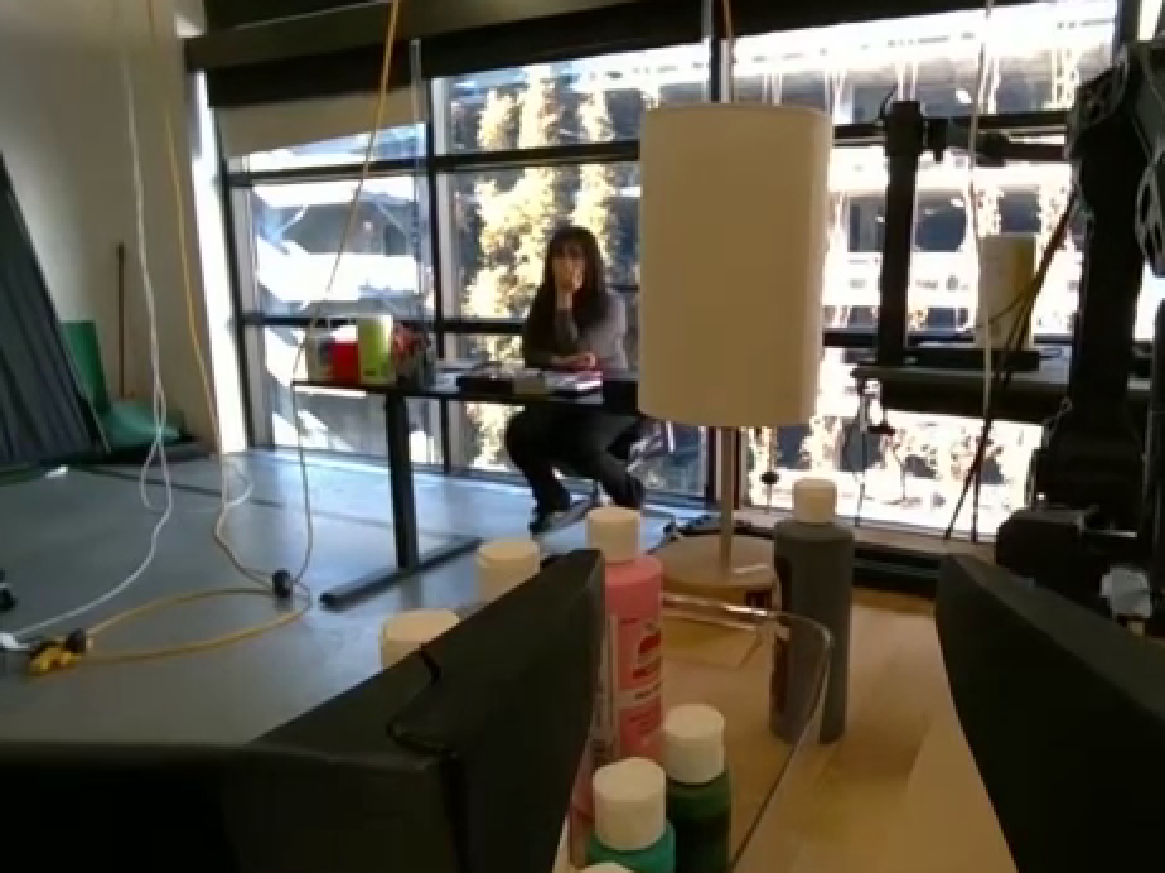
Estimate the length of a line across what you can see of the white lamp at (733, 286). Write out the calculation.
Real span ≈ 38.6 cm
Edges: (729, 586), (736, 104)
Apparent span = √((736 − 729)² + (586 − 104)²) = 482 px
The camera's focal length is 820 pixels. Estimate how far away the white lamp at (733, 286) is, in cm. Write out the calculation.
Distance = focal length × real span / apparent span = 820 × 38.6 / 482 = 65.7 cm
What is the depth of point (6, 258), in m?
3.833
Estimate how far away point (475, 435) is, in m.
4.141
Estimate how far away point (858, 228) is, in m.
3.179
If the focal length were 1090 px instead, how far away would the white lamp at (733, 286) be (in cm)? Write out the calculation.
Distance = focal length × real span / apparent span = 1090 × 38.6 / 482 = 87.3 cm
